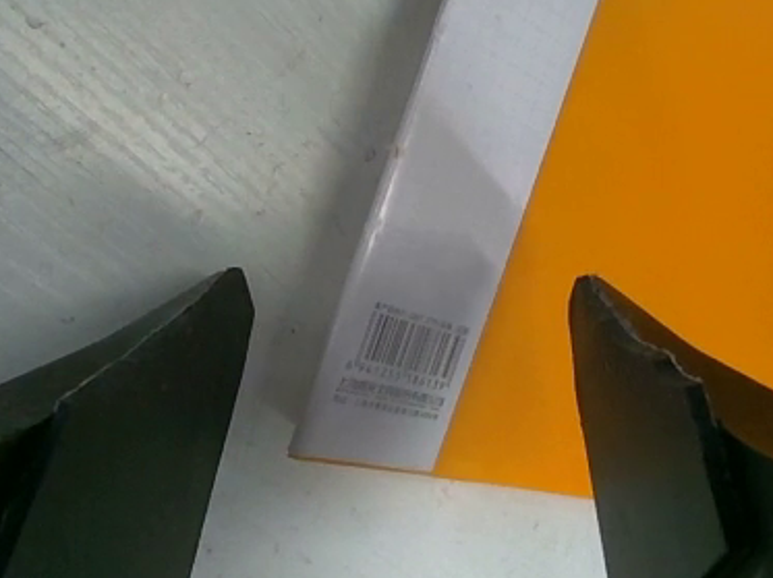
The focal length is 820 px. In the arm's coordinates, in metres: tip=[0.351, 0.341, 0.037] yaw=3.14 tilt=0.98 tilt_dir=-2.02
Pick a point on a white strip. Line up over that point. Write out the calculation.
White strip: pixel (500, 46)
Where the gripper would land: (386, 289)
Error right in the image ≈ 0.023 m
Error up in the image ≈ 0.047 m
Image right, in the arm's axes = (cos(yaw), sin(yaw)) = (cos(3.14), sin(3.14)) = (-1.000, 0.002)
Image up, in the arm's axes = (-sin(yaw), cos(yaw)) = (-0.002, -1.000)
Move = error right × image right + error up × image up = 0.023 × (-1.000, 0.002) + 0.047 × (-0.002, -1.000) = (-0.023, -0.047) m
New position = tip + move = (0.351, 0.341) + (-0.023, -0.047) = (0.328, 0.294) m
Distance to move = √((-0.023)² + (-0.047)²) = 0.052 m
Lined up already (within 0.02 m)? 0.052 ≥ 0.02, so no
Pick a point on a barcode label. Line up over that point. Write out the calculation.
Barcode label: pixel (407, 363)
Where the gripper would land: (386, 289)
Error right in the image ≈ 0.006 m
Error up in the image ≈ -0.016 m
Image right, in the arm's axes = (cos(yaw), sin(yaw)) = (cos(3.14), sin(3.14)) = (-1.000, 0.002)
Image up, in the arm's axes = (-sin(yaw), cos(yaw)) = (-0.002, -1.000)
Move = error right × image right + error up × image up = 0.006 × (-1.000, 0.002) + (-0.016) × (-0.002, -1.000) = (-0.006, 0.016) m
New position = tip + move = (0.351, 0.341) + (-0.006, 0.016) = (0.345, 0.357) m
Distance to move = √((-0.006)² + 0.016²) = 0.017 m
Lined up already (within 0.02 m)? 0.017 < 0.02, so yes
